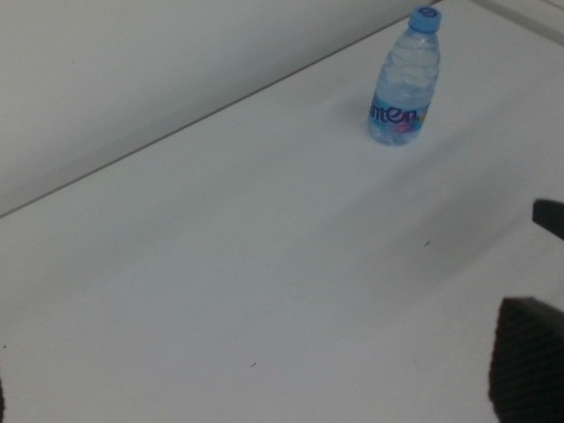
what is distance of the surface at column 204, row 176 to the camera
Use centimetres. 69.1
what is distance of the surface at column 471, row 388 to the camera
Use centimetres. 55.6
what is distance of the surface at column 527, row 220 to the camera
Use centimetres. 67.7
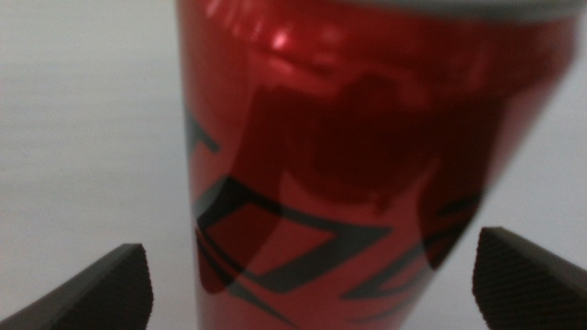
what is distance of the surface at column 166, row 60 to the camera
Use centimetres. 29.2
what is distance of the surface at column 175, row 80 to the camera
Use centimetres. 27.8
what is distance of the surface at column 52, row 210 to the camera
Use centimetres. 19.2
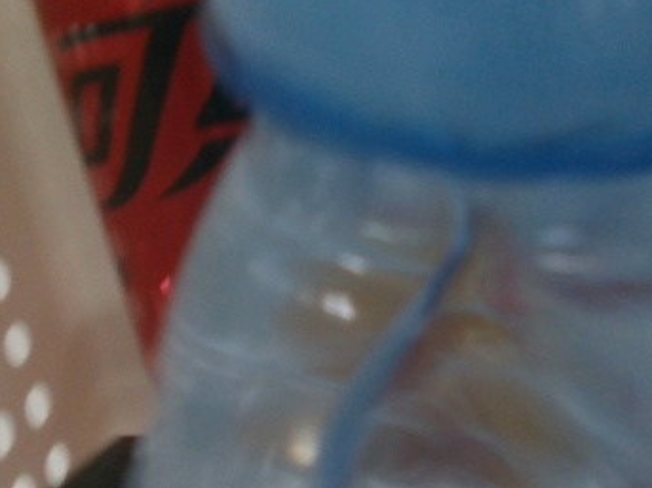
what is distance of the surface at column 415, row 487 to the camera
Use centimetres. 15.1
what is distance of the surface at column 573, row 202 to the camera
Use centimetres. 24.4
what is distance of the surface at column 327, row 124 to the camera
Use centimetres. 24.4
